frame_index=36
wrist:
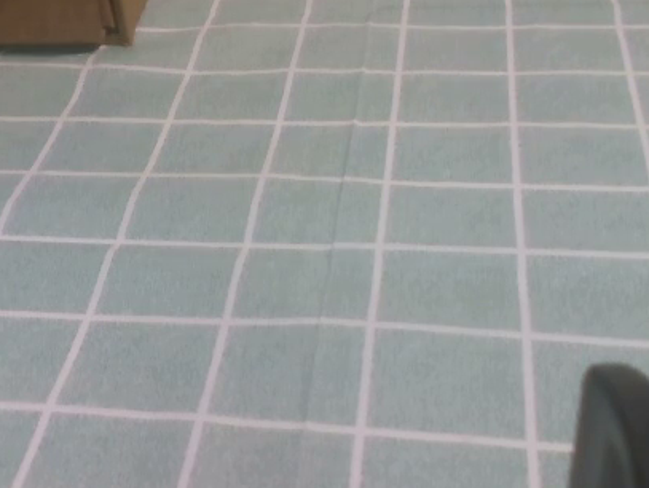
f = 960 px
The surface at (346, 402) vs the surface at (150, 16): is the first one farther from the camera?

no

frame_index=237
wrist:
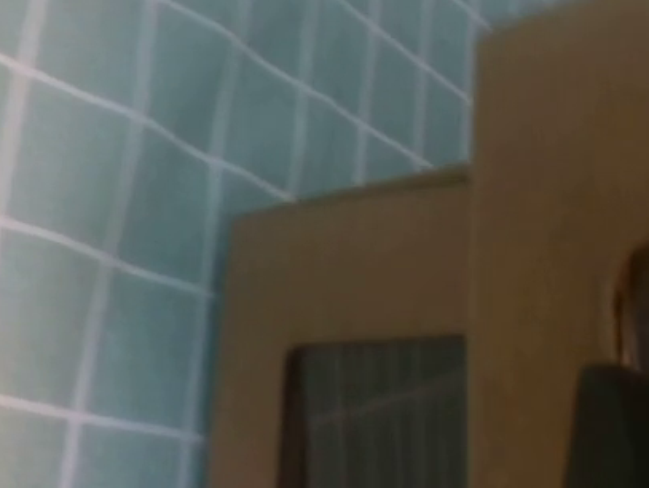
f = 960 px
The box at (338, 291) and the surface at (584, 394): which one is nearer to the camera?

the surface at (584, 394)

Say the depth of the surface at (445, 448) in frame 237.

27.7 cm

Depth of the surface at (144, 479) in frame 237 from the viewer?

29.5 cm

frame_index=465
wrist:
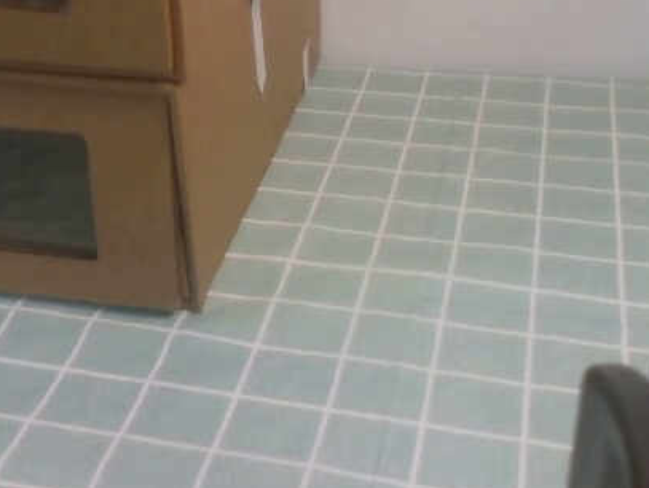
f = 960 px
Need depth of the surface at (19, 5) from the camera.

46.1 cm

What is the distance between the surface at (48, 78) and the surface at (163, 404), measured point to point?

17.6 cm

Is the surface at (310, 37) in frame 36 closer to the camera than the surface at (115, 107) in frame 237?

no

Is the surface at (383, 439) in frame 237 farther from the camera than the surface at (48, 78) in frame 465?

no

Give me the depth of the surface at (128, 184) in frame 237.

30.4 cm

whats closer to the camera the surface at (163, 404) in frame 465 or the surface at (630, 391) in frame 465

the surface at (630, 391) in frame 465

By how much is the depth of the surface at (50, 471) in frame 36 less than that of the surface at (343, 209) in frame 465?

37.2 cm

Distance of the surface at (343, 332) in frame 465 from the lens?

54.2 cm

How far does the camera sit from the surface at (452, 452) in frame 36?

27.8 cm

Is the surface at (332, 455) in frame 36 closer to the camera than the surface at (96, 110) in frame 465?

yes

